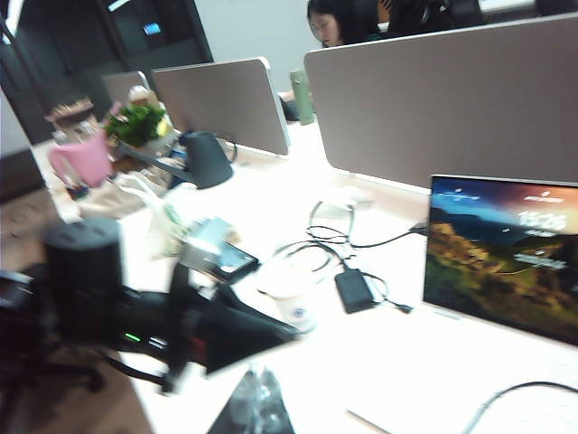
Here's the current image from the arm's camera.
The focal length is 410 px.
Input: Would you say point 52,253 or point 385,352 is farther from the camera? Use a full sentence.
Output: When point 52,253 and point 385,352 are compared by camera distance, the farther is point 385,352.
Input: Tell me if point 437,120 is beyond 1 m from the camera.
Output: no
Input: What's the additional depth of point 416,119 compared with point 125,321? Round it. Use a full sentence.
Output: The depth of point 416,119 exceeds that of point 125,321 by 0.50 m.
Input: What is the depth value of point 85,131? Round it. Use a full sentence.
Output: Point 85,131 appears at a camera distance of 2.02 m.
Input: What distance is point 468,185 from the camera at? Round it. Use a full sentence.
Output: From the lens, point 468,185 is about 0.56 m away.
